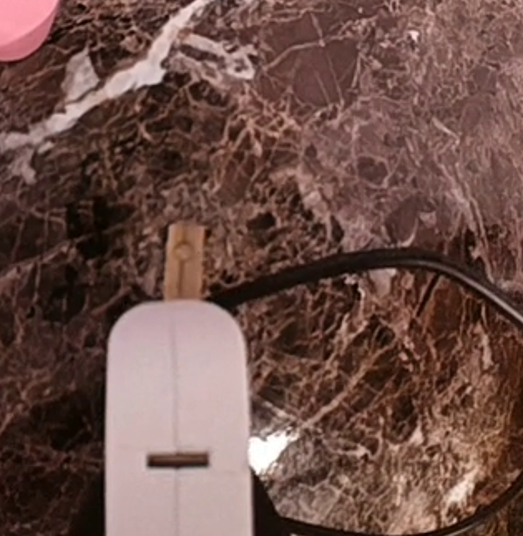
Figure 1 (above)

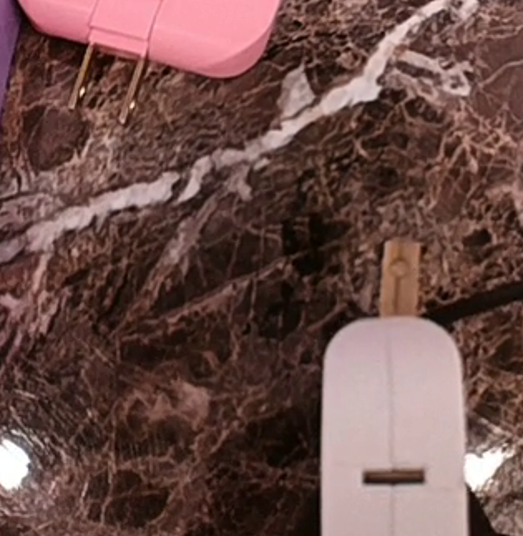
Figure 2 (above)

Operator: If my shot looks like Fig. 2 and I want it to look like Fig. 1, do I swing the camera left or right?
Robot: right
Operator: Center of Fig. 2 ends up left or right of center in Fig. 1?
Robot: left
